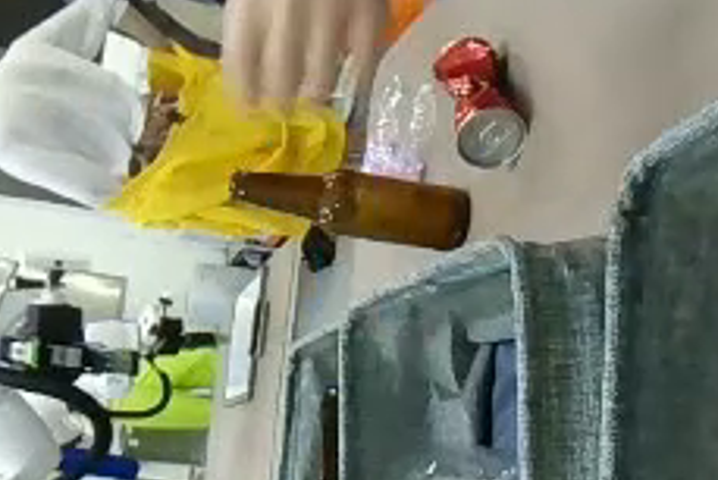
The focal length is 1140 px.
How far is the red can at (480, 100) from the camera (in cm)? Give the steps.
Actual size ≈ 10.5 cm
Endpoints: (461, 38), (500, 164)
Apparent size = sqrt((500 - 461)^2 + (164 - 38)^2) = 132 px
Distance from the camera = focal length * actual size / apparent size = 1140 * 10.5 / 132 = 90.7 cm
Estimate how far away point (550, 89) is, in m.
0.78
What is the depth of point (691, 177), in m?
0.44
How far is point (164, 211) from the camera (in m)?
2.75
